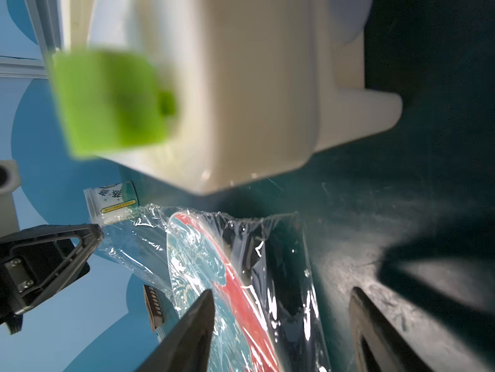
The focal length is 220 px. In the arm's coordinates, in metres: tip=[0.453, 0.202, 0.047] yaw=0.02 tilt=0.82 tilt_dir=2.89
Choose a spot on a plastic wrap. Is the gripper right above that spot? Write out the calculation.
Plastic wrap: pixel (269, 352)
Spot straight below the gripper: (324, 272)
Gap right in the picture ≈ -0.018 m
Gap up in the picture ≈ -0.047 m
Picture right, in the arm's axes = (cos(yaw), sin(yaw)) = (cos(0.02), sin(0.02)) = (1.000, 0.020)
Picture up, in the arm's axes = (-sin(yaw), cos(yaw)) = (-0.020, 1.000)
Move = gap right × picture right + gap up × picture up = -0.018 × (1.000, 0.020) + (-0.047) × (-0.020, 1.000) = (-0.017, -0.047) m
Goal = tip + move = (0.453, 0.202) + (-0.017, -0.047) = (0.436, 0.155) m
Length of the move = √((-0.017)² + (-0.047)²) = 0.050 m
Lined up (within 0.02 m)? 0.050 ≥ 0.02, so no
